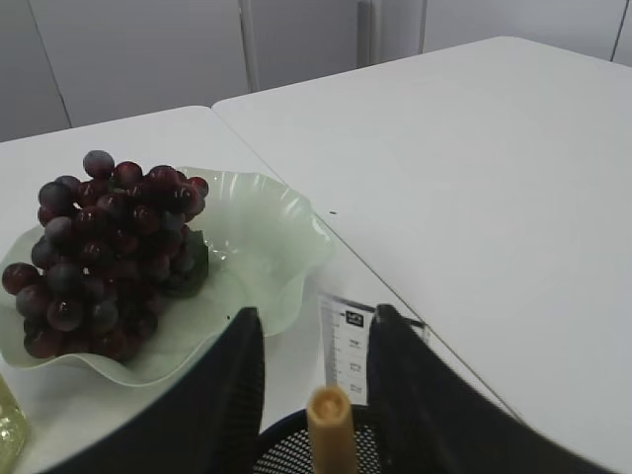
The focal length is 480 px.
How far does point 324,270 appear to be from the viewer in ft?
1.287

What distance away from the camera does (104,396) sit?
298mm

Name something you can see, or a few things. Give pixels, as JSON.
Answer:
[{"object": "clear ruler", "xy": [346, 358]}, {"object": "tan glue stick", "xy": [333, 428]}]

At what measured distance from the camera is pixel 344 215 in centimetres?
45.4

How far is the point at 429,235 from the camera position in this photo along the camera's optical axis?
0.421 metres

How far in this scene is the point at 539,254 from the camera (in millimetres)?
393

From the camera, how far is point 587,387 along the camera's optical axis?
0.287m

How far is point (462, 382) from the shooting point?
0.274ft

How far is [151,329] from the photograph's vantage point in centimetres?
32.3

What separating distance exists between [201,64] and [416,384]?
116.3 cm

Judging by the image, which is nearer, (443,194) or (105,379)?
(105,379)

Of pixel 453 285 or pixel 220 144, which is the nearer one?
pixel 453 285

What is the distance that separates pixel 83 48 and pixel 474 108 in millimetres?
838

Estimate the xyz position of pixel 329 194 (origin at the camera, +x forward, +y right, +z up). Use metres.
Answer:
(0.487, 0.011, 0.025)

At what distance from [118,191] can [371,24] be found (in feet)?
3.910

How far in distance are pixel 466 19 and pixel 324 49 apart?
15.13 inches

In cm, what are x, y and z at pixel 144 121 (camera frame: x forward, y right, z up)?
(66.6, -23.7, 13.2)

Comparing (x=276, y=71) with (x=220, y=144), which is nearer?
(x=220, y=144)
